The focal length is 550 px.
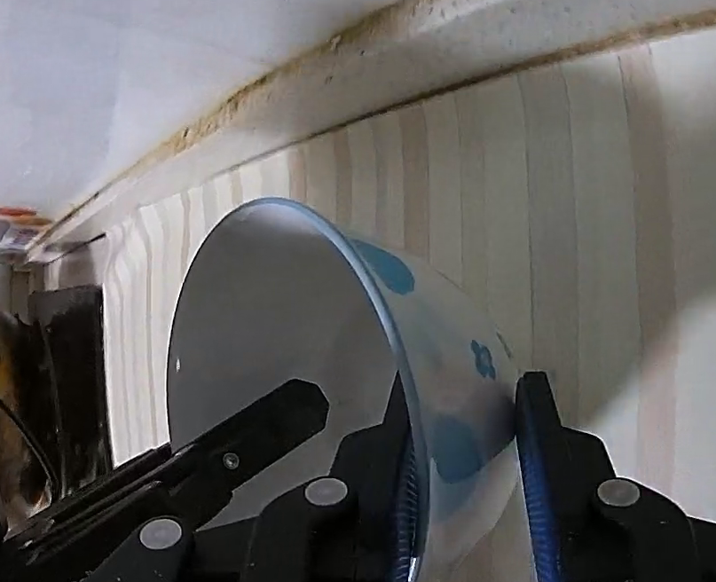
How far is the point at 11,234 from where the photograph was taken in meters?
0.675

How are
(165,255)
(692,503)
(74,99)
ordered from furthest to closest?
(165,255) → (74,99) → (692,503)

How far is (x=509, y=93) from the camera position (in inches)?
7.14

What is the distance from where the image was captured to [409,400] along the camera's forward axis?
96 millimetres

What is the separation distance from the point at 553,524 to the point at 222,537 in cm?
5.1

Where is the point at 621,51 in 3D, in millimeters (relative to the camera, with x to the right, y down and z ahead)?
(82, -77, 149)

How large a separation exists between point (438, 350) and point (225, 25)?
0.153m

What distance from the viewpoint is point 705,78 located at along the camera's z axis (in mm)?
128

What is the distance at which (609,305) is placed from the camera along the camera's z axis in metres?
0.155

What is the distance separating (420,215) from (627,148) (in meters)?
0.088

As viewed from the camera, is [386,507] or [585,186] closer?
[386,507]

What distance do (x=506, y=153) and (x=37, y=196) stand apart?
460 mm

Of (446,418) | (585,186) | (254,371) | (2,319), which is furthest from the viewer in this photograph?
(2,319)

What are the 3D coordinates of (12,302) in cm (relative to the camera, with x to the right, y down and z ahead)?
(-76.9, 4.1, 103.5)

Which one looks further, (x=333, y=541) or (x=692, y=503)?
(x=692, y=503)

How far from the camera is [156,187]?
391 mm

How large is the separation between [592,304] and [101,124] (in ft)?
0.911

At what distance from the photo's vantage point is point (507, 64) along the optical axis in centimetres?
18.2

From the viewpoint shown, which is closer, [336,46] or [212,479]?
[212,479]

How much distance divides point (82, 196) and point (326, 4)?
38.9 cm

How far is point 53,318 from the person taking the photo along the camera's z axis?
2.593ft

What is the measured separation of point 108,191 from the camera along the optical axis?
0.433 m

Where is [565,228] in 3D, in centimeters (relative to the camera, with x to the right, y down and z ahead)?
(6.6, -2.0, 16.6)
